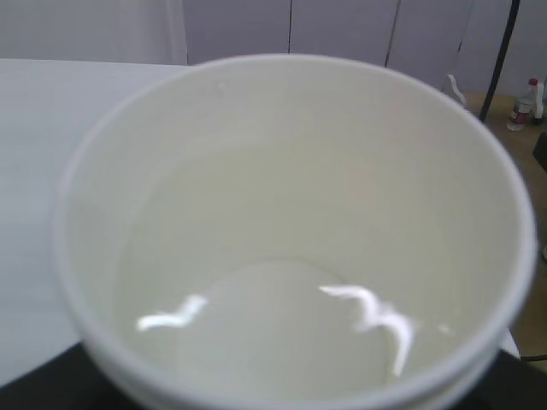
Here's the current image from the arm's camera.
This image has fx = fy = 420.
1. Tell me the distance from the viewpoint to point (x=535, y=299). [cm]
97.4
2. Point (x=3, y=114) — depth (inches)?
16.8
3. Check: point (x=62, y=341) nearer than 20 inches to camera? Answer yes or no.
yes
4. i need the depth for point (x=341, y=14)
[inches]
50.2
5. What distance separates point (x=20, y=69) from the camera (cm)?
50.9
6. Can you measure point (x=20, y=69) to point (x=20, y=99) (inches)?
3.3
